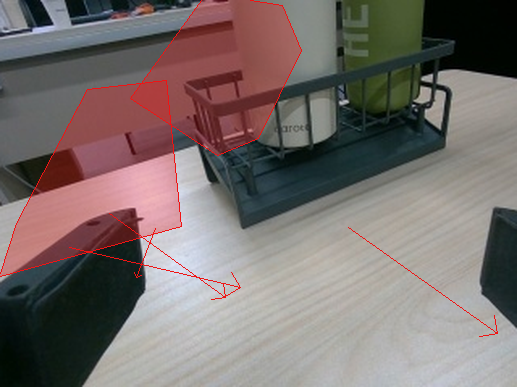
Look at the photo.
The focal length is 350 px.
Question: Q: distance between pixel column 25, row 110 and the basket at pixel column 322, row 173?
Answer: 138.0 centimeters

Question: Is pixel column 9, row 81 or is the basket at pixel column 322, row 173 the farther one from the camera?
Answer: pixel column 9, row 81

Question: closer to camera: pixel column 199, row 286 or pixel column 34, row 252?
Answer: pixel column 199, row 286

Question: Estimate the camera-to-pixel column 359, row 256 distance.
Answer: 24.1 centimeters

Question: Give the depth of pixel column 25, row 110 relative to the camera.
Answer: 132.3 centimeters

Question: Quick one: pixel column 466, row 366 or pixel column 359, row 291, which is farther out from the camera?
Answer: pixel column 359, row 291

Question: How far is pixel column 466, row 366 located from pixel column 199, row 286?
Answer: 16.3 centimeters

